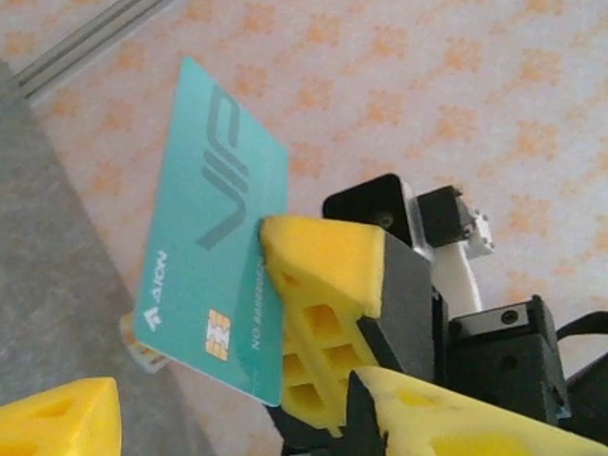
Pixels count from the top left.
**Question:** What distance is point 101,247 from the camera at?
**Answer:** Roughly 0.73 m

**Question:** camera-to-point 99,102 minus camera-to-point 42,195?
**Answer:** Roughly 0.18 m

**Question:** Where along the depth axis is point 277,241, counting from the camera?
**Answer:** Roughly 0.17 m

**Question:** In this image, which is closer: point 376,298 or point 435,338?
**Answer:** Point 376,298

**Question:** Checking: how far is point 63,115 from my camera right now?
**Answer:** Roughly 0.84 m

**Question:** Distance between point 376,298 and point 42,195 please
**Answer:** Roughly 0.59 m

